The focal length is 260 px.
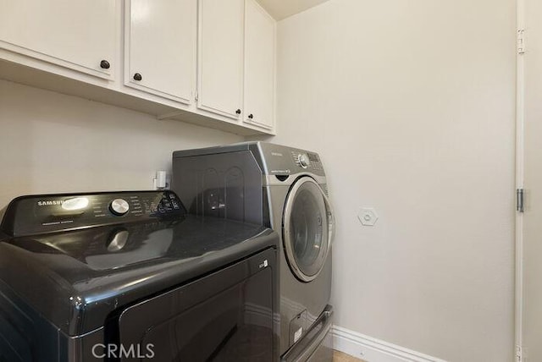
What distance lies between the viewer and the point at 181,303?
621mm

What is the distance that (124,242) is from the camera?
0.80m

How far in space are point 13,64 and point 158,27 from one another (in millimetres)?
589

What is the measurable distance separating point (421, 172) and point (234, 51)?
55.5 inches

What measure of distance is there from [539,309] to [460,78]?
119cm

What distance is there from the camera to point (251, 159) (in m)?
1.23

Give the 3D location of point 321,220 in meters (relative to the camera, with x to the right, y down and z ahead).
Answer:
(0.31, 0.24, 1.60)

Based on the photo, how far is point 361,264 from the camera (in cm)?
179

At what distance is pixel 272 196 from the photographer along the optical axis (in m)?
1.20

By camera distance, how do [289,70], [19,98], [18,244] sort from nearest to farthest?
[18,244], [19,98], [289,70]

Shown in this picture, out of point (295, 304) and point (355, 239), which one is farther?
point (355, 239)

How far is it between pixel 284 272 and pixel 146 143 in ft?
3.55

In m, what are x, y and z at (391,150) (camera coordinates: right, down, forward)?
(0.79, -0.20, 1.70)

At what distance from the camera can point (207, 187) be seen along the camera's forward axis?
4.64ft

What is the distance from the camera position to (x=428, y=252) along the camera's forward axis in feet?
5.16

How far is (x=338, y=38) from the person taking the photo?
1.90 m

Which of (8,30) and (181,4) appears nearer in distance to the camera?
(8,30)

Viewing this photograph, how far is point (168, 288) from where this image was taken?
0.60 metres

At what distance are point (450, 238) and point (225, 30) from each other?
72.5 inches

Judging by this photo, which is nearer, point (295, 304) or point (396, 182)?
point (295, 304)

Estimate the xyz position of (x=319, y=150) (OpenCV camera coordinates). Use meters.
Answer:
(0.37, -0.23, 1.97)

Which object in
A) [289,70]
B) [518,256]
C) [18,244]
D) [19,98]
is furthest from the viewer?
[289,70]

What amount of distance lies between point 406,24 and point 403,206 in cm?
116
